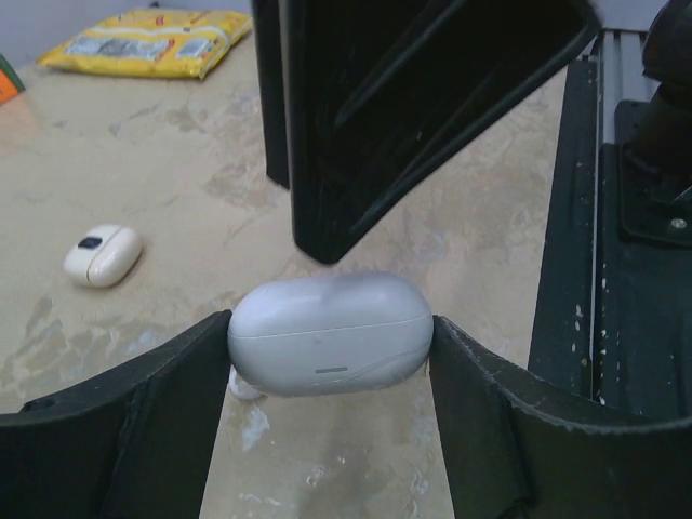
Which is nearest the camera out of the spot at 492,54 and the spot at 178,116? -> The spot at 492,54
Tell me the distance from the camera to the spot at 160,211. In inches, please. Round it. -> 14 in
Tell me the distance between the spot at 337,88 and the spot at 178,116. In inches, please. Round it. -> 17 in
